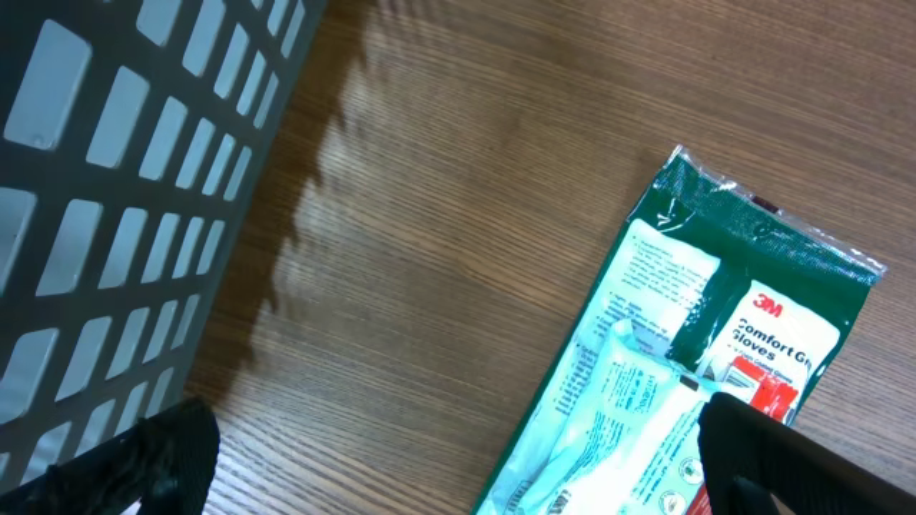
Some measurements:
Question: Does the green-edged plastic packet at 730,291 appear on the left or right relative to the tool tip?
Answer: Right.

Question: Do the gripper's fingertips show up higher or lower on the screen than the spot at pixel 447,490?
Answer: Higher.

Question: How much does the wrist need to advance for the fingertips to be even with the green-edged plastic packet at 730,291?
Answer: 14.9 centimetres.

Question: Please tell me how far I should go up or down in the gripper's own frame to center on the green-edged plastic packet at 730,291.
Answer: 5.5 centimetres down.

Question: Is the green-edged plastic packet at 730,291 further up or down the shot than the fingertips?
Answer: Up.

